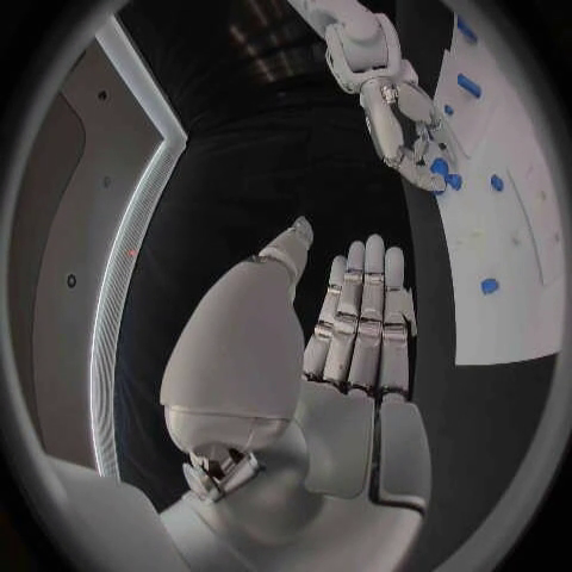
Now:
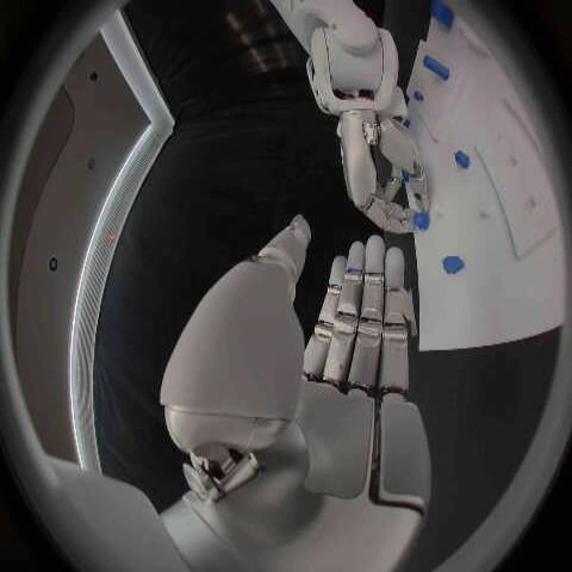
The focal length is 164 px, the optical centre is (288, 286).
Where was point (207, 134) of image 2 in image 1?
[221, 146]
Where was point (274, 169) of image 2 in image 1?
[290, 178]
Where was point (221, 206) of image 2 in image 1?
[238, 218]
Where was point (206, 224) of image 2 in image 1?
[224, 237]
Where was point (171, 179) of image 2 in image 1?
[186, 193]
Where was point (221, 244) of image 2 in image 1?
[239, 256]
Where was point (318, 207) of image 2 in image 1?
[337, 214]
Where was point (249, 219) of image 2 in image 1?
[267, 230]
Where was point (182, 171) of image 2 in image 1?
[198, 184]
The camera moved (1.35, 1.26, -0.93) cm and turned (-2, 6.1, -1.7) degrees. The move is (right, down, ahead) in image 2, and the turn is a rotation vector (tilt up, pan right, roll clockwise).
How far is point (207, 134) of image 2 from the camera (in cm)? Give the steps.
In image 1: (221, 146)
Lens distortion: too large to triangulate
Depth by eye ≈ 100.8 cm
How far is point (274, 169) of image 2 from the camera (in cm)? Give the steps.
In image 1: (290, 178)
Lens distortion: too large to triangulate
Depth by eye ≈ 81.1 cm
